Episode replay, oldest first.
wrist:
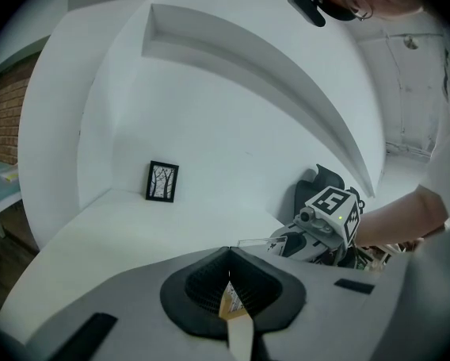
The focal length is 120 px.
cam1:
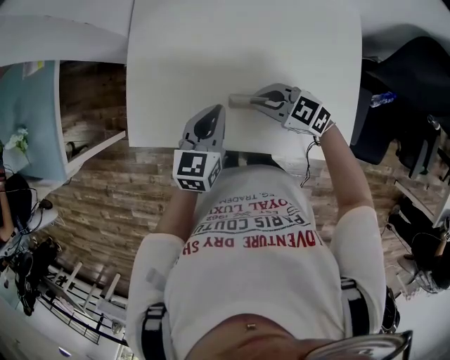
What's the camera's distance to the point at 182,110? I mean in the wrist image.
Roughly 42.1 centimeters.

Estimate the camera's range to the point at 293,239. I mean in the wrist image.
Roughly 17.5 centimeters.

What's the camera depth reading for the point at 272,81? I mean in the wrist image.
Roughly 49.3 centimeters.

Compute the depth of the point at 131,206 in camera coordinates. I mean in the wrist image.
Roughly 34.2 centimeters.

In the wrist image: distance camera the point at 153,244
Roughly 23.8 centimeters.

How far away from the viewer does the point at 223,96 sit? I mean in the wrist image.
Roughly 45.2 centimeters.

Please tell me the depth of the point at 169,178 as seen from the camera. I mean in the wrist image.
Roughly 45.4 centimeters.

